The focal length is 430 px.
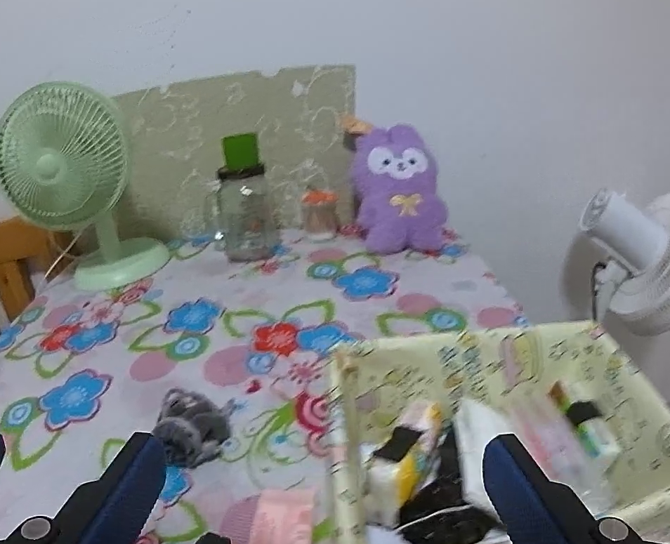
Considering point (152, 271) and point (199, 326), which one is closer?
point (199, 326)

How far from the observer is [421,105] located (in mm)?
701

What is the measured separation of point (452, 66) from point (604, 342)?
0.580 m

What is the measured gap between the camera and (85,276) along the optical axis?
61.3cm

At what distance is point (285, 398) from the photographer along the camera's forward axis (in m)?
0.370

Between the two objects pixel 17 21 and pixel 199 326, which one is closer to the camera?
pixel 199 326

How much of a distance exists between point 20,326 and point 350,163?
600 mm

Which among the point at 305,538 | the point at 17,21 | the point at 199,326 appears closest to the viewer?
the point at 305,538

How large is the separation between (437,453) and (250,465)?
144mm

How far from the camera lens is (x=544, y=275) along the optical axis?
85.0 cm

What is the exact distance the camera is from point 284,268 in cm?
61.8

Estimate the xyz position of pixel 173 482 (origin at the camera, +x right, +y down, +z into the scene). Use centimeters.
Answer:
(-12.3, 15.7, 28.3)

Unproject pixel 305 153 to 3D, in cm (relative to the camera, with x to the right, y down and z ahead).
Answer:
(-4.9, -20.6, 72.9)

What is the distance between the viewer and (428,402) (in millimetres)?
269

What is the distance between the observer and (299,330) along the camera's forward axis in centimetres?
46.8

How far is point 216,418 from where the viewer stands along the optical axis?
315mm

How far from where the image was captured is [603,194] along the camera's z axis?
0.651 meters

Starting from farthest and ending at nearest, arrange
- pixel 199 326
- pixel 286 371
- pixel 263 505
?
pixel 199 326
pixel 286 371
pixel 263 505

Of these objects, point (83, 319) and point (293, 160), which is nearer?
point (83, 319)

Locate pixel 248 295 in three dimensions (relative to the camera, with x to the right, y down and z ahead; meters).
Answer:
(-0.110, 0.029, 0.548)

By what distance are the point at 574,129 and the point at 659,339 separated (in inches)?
26.36

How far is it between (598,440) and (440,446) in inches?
4.13

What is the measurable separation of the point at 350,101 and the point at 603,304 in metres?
0.585
